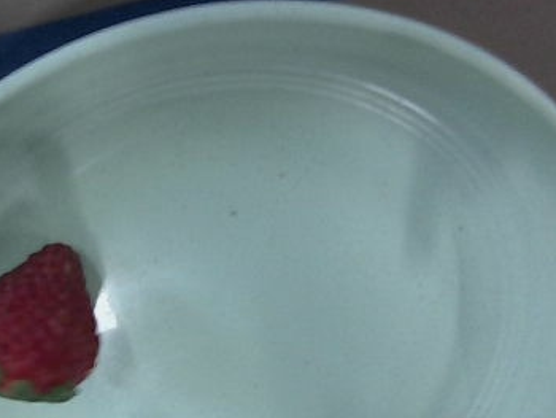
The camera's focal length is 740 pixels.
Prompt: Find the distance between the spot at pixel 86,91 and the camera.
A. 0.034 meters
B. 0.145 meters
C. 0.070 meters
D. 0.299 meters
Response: B. 0.145 meters

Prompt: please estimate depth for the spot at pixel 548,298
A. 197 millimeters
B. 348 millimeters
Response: A. 197 millimeters

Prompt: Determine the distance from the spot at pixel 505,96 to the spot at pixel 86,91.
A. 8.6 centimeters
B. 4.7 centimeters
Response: A. 8.6 centimeters

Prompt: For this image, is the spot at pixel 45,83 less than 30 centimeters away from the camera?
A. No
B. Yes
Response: B. Yes

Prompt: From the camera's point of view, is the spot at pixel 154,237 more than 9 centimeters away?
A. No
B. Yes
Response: B. Yes

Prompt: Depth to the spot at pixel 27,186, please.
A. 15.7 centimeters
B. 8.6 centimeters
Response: A. 15.7 centimeters

